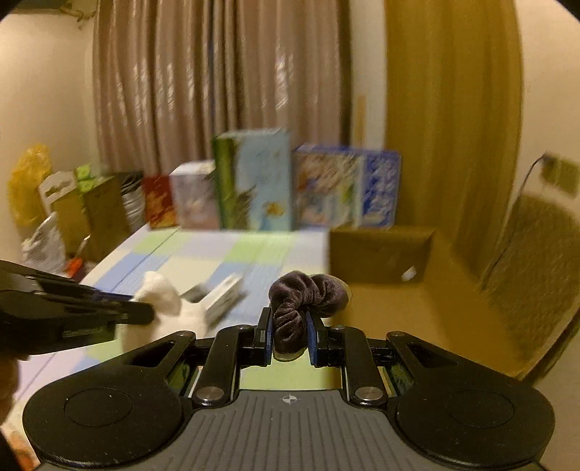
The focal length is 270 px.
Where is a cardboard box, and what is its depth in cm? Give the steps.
Pixel: (252, 161)
Edge pixels: (216, 182), (291, 179)
Apparent span = sqrt((291 - 216)**2 + (182 - 179)**2) = 75 px
Real span ~ 20.0 cm
Depth = focal length * real span / apparent span = 270 * 20.0 / 75 = 72.0 cm
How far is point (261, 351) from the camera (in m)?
0.091
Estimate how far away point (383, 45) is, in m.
0.574
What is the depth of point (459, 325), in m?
0.350
